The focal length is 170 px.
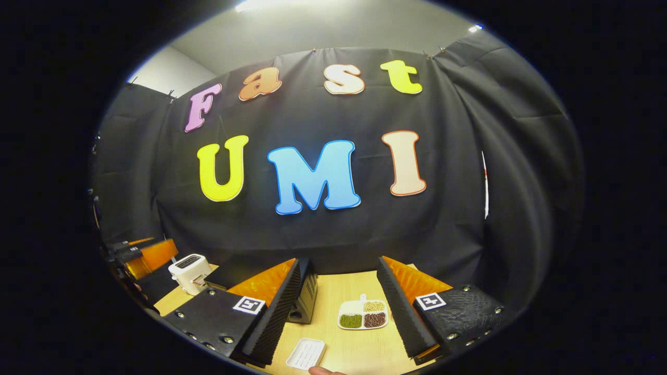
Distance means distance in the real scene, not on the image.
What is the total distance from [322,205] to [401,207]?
0.321 metres

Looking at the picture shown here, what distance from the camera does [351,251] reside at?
65.6 cm

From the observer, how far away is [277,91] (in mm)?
598

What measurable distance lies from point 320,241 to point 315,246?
3.7 cm

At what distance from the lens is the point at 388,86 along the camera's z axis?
614 mm

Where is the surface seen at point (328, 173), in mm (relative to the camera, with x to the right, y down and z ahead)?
(-24, -78, 635)

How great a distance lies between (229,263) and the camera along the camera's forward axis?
1.567 feet

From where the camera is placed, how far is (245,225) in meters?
0.643

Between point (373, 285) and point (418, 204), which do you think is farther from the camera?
point (418, 204)

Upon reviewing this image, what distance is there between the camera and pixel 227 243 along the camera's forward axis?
0.646 m

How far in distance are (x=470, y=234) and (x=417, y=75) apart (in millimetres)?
977

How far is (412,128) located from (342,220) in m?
0.540

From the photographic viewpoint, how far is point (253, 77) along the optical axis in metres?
0.584

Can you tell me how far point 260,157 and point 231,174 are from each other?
6.33 inches

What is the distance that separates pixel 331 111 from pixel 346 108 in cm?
6.6

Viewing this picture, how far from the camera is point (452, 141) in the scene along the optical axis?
0.603 m

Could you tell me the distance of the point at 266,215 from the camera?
0.643 meters

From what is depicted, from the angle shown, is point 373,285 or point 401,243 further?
point 401,243

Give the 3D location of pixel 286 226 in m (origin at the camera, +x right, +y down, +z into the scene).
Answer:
(-0.195, 0.162, 0.647)

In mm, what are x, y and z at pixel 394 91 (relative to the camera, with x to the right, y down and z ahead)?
(283, -527, 615)
